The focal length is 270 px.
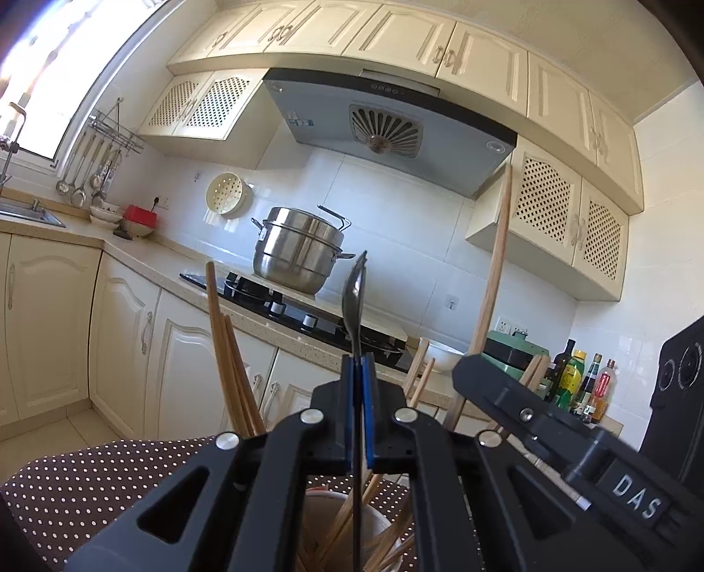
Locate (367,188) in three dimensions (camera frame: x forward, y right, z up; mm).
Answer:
(1154, 59, 473)

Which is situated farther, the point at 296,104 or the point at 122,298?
the point at 296,104

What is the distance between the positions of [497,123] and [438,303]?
75.9 cm

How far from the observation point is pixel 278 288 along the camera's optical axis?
0.74m

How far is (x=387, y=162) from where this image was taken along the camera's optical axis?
1.10 meters

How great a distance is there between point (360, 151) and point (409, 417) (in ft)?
4.04

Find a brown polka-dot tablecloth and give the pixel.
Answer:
[88,475]

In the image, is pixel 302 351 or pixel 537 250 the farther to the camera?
pixel 537 250

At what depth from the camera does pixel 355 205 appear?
115.8cm

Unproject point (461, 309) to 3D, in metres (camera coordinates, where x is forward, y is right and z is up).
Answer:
(1.119, 0.466, -0.064)

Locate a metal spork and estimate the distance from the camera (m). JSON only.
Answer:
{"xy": [354, 295], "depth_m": 0.142}

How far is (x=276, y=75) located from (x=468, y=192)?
91.2 cm

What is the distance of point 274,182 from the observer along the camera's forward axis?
3.912 ft

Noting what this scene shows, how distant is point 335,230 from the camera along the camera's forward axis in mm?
871

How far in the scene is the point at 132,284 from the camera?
25.19 inches

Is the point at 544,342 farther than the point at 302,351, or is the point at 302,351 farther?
the point at 544,342

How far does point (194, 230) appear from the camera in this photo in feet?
4.03

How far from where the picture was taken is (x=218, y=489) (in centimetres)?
4.7

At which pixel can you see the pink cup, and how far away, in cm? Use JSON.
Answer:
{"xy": [321, 502], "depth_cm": 13.3}

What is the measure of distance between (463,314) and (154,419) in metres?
1.27
